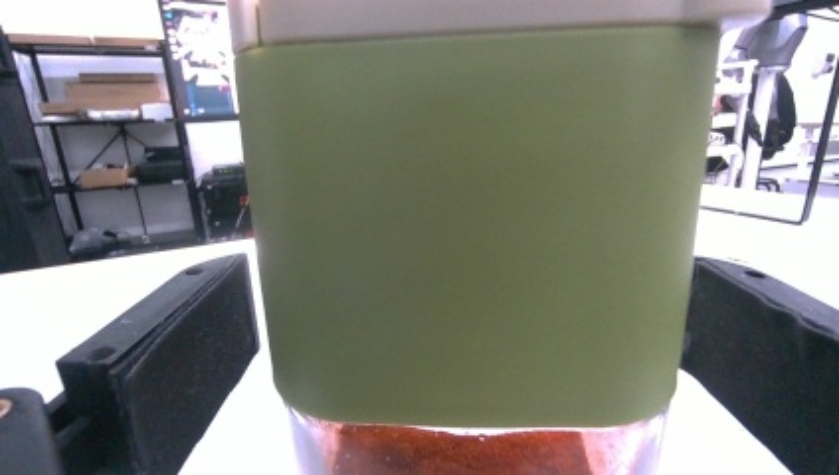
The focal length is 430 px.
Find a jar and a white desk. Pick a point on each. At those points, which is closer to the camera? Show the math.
Jar: at (475, 228), depth: about 4.1 cm
White desk: at (90, 297), depth: about 28.4 cm
Compare the depths: 4.1 < 28.4
Closer to the camera: jar
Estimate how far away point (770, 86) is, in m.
2.468
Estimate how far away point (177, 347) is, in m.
0.064
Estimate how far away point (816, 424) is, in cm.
6.1
